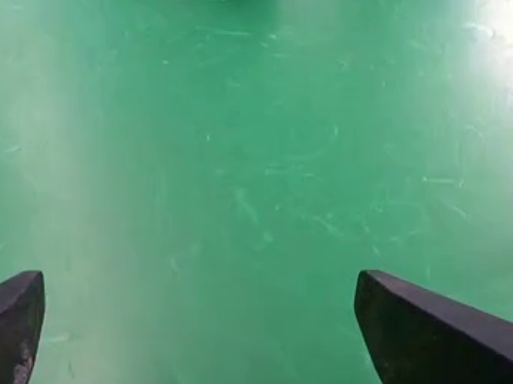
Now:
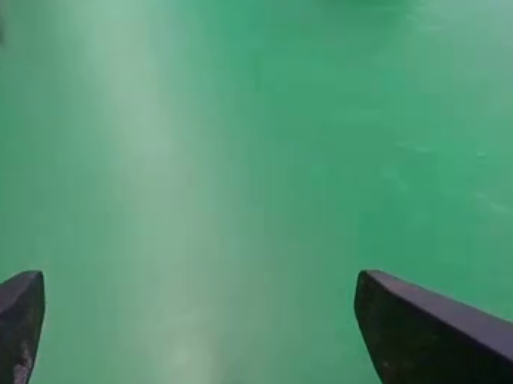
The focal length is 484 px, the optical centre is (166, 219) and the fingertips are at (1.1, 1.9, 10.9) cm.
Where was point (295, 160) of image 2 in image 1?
[157, 175]
